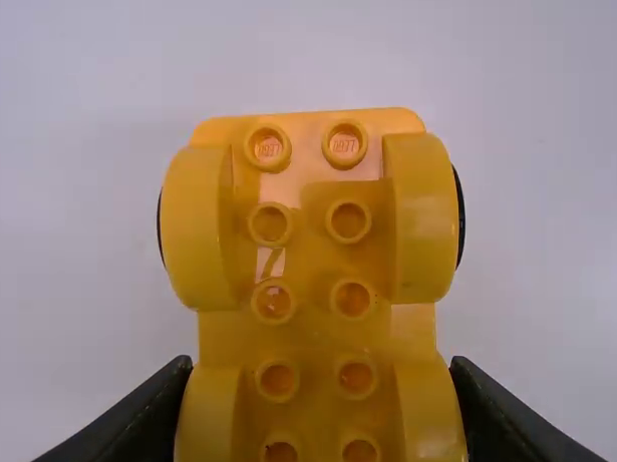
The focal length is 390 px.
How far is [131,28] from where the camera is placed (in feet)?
0.520

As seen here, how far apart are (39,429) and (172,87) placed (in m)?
0.156

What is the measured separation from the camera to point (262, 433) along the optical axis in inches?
3.10

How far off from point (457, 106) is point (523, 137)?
2.8cm

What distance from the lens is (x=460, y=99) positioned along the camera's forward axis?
0.501 ft

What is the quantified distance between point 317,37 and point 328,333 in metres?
0.123

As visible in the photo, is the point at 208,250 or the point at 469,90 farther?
the point at 469,90

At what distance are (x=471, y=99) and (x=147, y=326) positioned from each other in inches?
6.30

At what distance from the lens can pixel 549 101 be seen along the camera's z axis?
5.95 inches

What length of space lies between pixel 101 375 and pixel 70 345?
0.018 metres

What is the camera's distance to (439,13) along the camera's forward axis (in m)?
0.152

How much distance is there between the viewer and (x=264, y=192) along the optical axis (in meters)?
0.080

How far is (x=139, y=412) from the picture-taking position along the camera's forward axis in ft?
0.217

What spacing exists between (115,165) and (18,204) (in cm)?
4.5

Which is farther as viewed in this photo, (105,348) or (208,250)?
(105,348)

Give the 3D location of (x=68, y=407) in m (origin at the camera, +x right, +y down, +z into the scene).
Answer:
(-0.103, 0.076, 0.167)

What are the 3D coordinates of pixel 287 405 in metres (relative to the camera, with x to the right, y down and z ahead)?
(-0.004, 0.036, 0.079)

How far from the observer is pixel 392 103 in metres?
0.154

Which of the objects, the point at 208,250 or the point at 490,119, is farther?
the point at 490,119

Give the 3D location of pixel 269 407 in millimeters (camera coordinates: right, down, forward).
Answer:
(-8, 36, 79)

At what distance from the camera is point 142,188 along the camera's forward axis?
16.1cm
